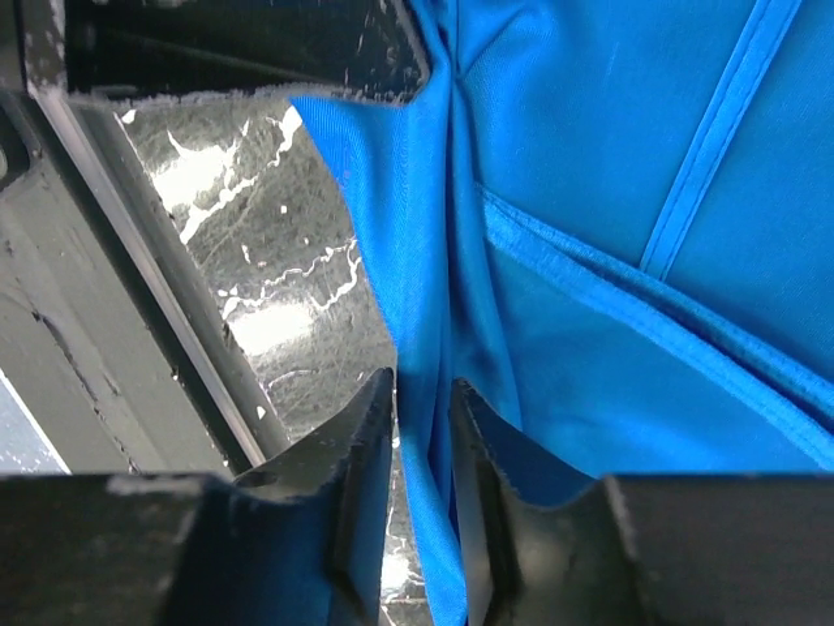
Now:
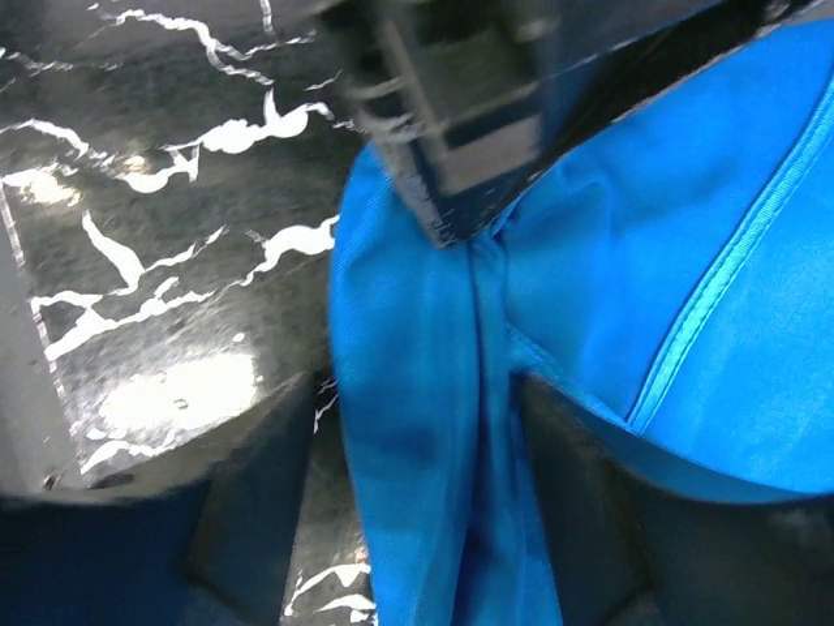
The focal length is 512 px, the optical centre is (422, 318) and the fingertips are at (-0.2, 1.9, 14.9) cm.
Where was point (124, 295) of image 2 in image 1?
[207, 190]
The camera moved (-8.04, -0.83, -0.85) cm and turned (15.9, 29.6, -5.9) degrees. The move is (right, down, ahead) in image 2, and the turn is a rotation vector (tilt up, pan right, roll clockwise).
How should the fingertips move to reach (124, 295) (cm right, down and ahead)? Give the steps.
Same point in image 1: (207, 190)
Lens distortion: small
With the camera's turn undone = (207, 190) rotated by (-15.9, -29.6, 5.9) degrees = (-199, 265)
Disparity in x = -199 − 124 = -323 px
Pixels from centre = -199 − 422 = -621 px
Depth = (focal length × move right − pixels from centre × move ahead) / disparity = (512 × (-8.04) − (-621) × (-0.85)) / (-323) = (-4116.48 − 527.85) / (-323) = -4644.33 / (-323) = 14.4 cm
Right of the camera = (x − centre x) × depth / focal length = (124 − 422) × 14.4 / 512 = -8.4 cm
Down from the camera = (y − centre y) × depth / focal length = (295 − 318) × 14.4 / 512 = -0.6 cm
Offset = (right, down, depth) − fingertips = (-8.4, -0.6, 14.4) − (-0.2, 1.9, 14.9) = (-8.2, -2.5, -0.5) cm
Between the fingers? no
